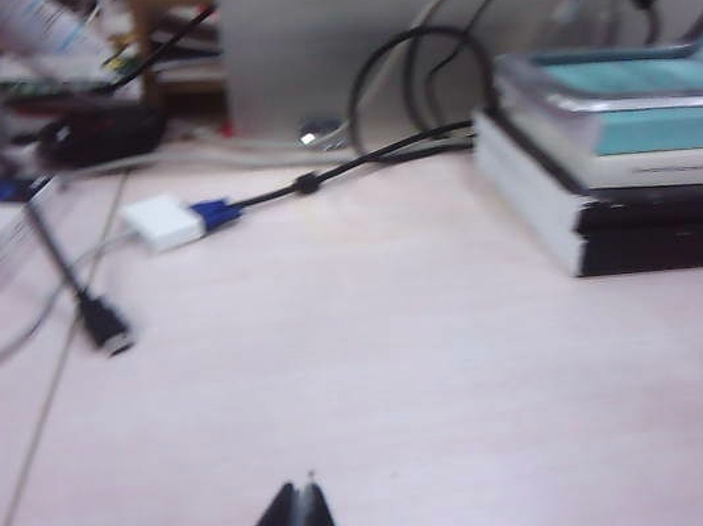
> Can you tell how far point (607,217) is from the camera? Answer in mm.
388
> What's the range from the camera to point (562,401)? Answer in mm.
300
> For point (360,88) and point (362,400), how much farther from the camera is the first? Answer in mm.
234
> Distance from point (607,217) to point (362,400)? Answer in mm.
208
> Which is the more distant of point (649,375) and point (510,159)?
point (510,159)
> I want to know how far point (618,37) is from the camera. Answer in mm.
542
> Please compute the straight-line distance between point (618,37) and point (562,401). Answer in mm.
390
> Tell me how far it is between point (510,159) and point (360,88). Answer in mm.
153
